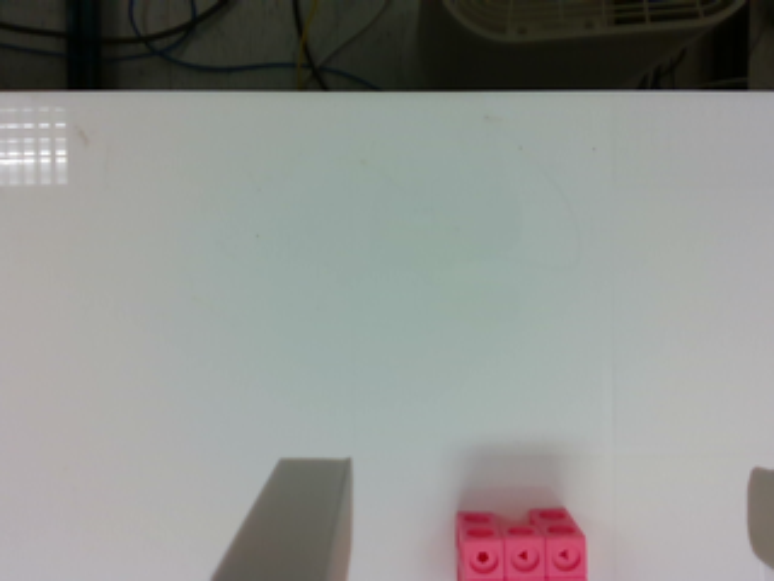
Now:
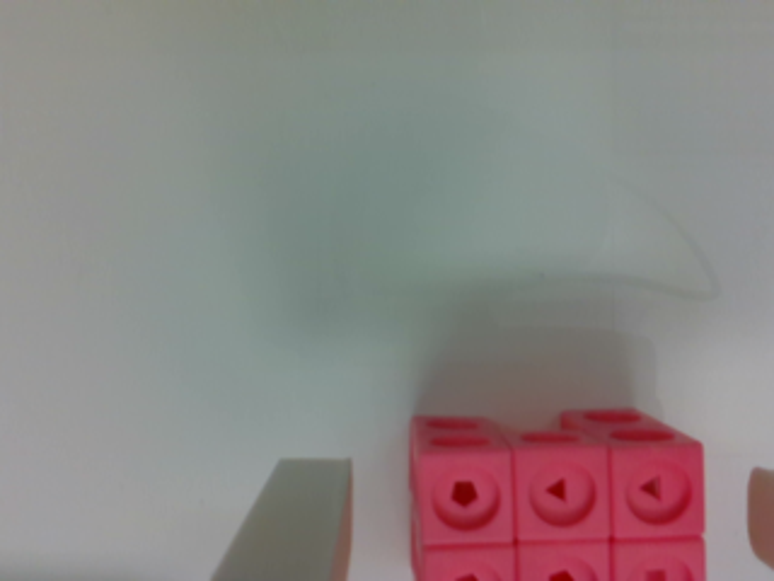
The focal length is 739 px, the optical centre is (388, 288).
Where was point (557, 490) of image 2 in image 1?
[523, 555]
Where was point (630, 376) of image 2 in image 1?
[563, 492]
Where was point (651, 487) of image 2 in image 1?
[564, 554]
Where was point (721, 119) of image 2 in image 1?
[607, 368]
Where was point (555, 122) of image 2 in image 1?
[525, 369]
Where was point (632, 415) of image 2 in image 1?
[562, 513]
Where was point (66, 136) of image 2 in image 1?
[292, 379]
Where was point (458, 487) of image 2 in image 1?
[480, 554]
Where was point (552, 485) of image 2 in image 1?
[521, 553]
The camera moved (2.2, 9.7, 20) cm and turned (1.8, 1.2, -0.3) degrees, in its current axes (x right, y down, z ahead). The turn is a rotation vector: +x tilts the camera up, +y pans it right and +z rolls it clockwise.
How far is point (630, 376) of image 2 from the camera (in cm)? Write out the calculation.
Same point in image 1: (563, 492)
Lens distortion: small
Without the rotation = (563, 492) rotated by (-1.8, -1.2, 0.3) degrees = (547, 517)
Parallax in y = 517 − 376 = 141 px
Pixels from centre = 517 − 288 = 229 px
Depth = (focal length × move down − pixels from centre × move ahead) ÷ parallax = (739 × 9.7 − 229 × 20) ÷ 141 = (7168.3 − 4580) ÷ 141 = 2588.3 ÷ 141 = 18.4 cm
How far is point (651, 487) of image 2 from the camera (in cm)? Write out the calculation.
Same point in image 1: (564, 554)
Lens distortion: small
Without the rotation = (564, 554) rotated by (-1.8, -1.2, 0.3) degrees = (548, 580)
Parallax in x = 548 − 651 = -103 px
Pixels from centre = 548 − 388 = 160 px
Depth = (focal length × move right − pixels from centre × move ahead) ÷ parallax = (739 × 2.2 − 160 × 20) ÷ (-103) = (1625.8 − 3200) ÷ (-103) = -1574.2 ÷ (-103) = 15.3 cm
